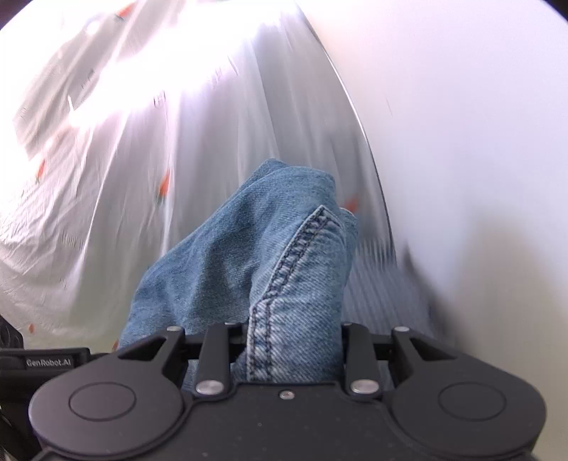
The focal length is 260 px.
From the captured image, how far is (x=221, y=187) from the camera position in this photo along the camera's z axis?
18.46 inches

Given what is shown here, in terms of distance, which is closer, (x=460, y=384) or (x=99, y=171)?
(x=460, y=384)

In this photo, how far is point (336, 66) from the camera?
43.6 cm

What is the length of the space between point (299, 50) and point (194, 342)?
55.0 centimetres

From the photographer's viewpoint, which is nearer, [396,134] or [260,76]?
[396,134]

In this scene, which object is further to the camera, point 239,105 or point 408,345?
point 239,105

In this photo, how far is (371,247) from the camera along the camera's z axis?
0.46m

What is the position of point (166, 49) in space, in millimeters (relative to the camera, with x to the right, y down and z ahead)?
(-290, -461, 440)

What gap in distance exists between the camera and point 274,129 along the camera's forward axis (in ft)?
1.48

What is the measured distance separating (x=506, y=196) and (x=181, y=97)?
56.3 cm

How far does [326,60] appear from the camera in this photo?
431 mm

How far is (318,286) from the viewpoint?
97mm

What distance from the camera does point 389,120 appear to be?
1.202 ft

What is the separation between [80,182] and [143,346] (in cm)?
61.8

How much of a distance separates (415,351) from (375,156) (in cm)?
46.3

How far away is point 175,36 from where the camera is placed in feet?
1.44

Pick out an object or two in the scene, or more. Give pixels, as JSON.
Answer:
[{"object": "jeans", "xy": [270, 255]}, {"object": "white wall", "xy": [479, 142]}]

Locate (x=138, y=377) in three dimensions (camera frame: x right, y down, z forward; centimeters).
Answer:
(-3.9, 3.4, 5.4)
